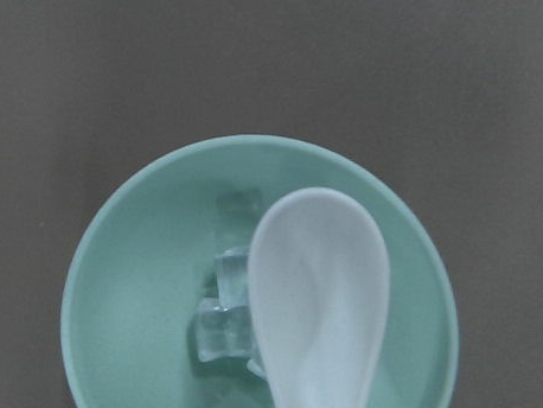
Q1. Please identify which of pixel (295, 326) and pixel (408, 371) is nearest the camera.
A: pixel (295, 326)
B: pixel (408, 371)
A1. A

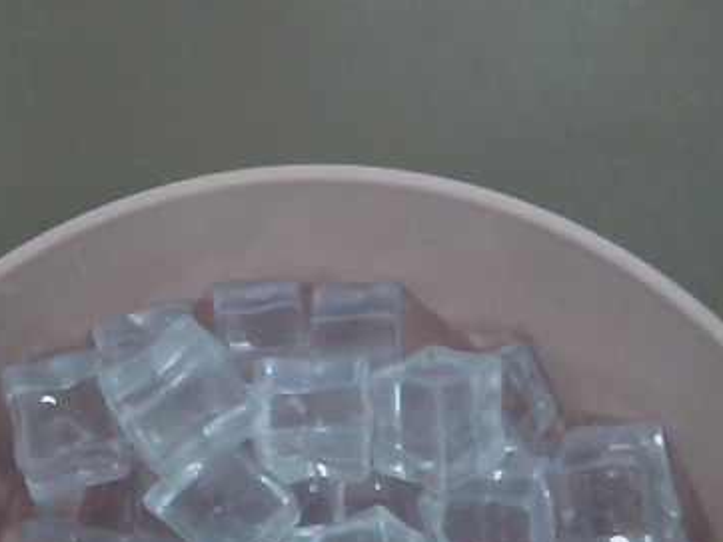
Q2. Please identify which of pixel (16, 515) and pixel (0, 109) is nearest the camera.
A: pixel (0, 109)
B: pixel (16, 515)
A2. B

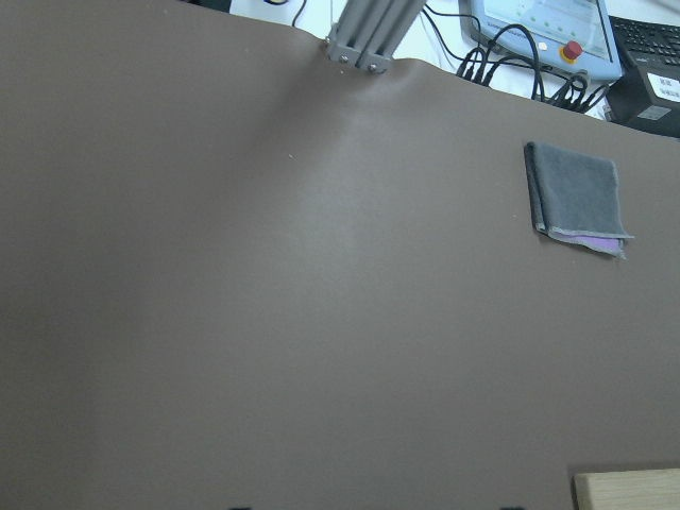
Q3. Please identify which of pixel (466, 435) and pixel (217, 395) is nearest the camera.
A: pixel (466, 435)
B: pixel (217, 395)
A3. B

